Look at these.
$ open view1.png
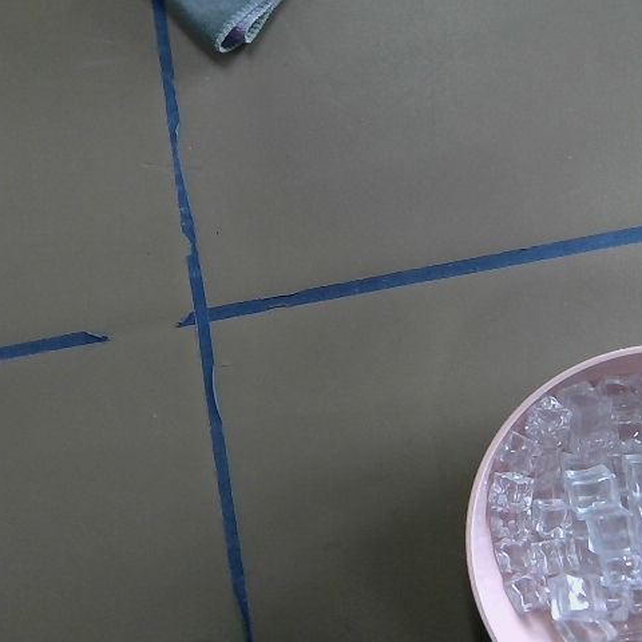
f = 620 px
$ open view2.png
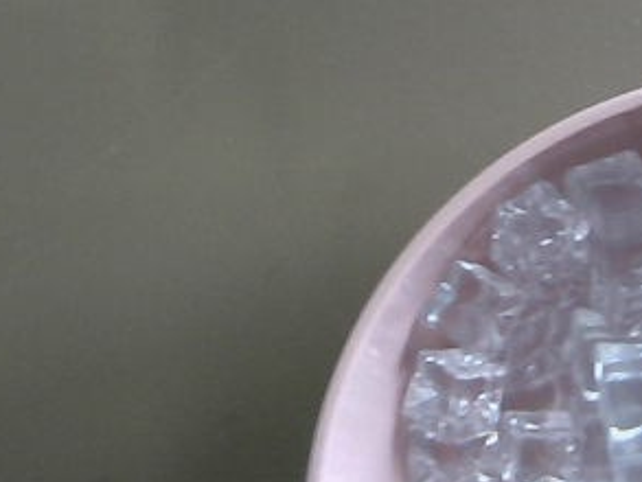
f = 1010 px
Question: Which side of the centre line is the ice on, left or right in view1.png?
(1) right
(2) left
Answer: 1

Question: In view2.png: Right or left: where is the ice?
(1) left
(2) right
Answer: 2

